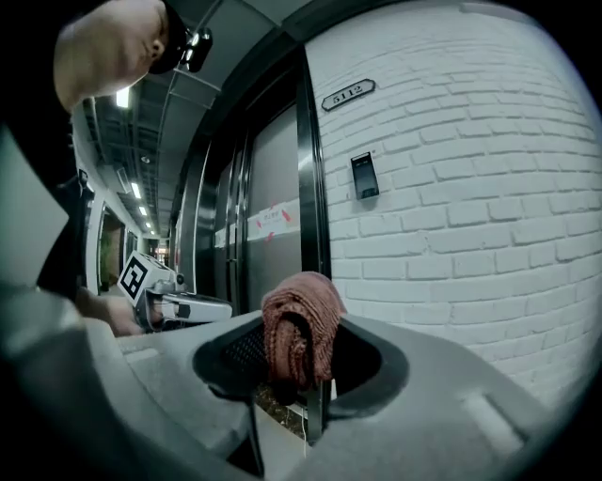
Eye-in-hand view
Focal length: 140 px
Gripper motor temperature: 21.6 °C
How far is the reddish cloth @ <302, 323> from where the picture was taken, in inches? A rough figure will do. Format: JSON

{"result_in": 3}

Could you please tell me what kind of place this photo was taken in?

It was taken in an indoor corridor, beside a doorway and a brick wall.

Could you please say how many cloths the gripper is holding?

One cloth.

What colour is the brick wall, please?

The brick wall is white.

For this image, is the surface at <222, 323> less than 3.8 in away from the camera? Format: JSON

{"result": true}

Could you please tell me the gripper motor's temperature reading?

21.6 °C

